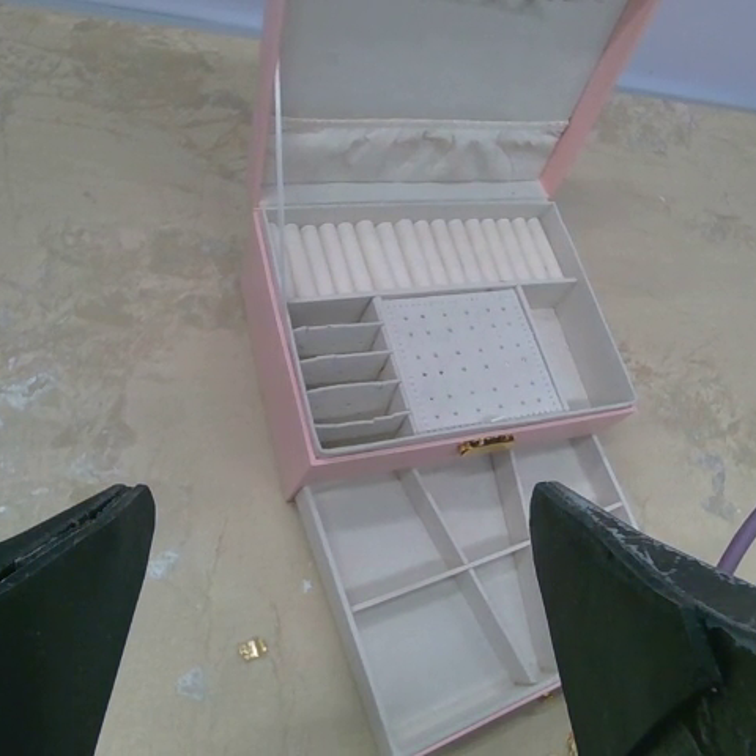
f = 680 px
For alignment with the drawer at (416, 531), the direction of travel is right.
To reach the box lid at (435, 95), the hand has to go right.
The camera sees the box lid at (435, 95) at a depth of 42.1 centimeters.
